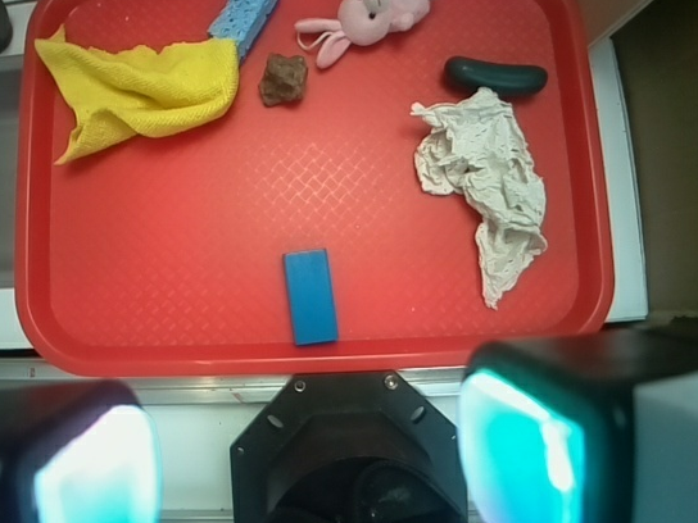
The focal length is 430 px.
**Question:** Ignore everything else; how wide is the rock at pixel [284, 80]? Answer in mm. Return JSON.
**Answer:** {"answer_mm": 32}

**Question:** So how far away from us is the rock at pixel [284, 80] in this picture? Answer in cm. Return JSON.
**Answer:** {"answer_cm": 27.9}

